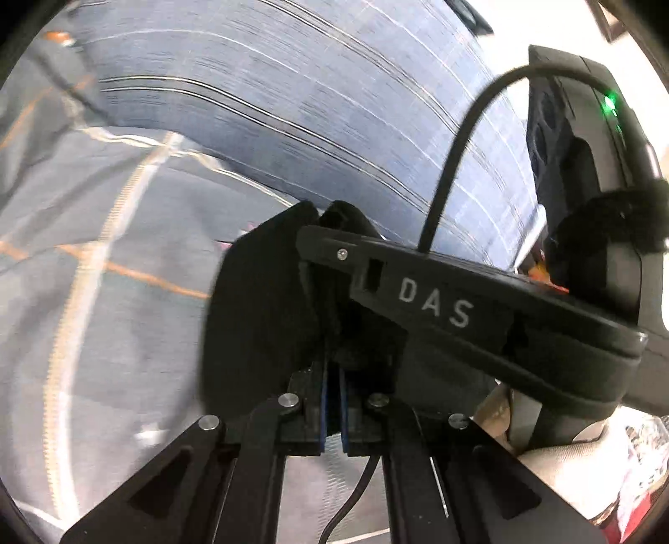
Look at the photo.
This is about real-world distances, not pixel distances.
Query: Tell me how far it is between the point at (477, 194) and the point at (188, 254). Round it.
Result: Around 52 centimeters, point to point.
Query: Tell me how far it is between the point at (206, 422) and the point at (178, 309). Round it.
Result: Around 13 centimeters, point to point.
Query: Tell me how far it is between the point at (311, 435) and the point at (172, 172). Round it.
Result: Around 29 centimeters, point to point.
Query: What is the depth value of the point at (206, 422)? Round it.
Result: Roughly 6 centimeters from the viewpoint.
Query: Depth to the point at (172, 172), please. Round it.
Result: The camera is 23 centimeters from the point at (172, 172).
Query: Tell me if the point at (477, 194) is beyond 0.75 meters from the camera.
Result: No
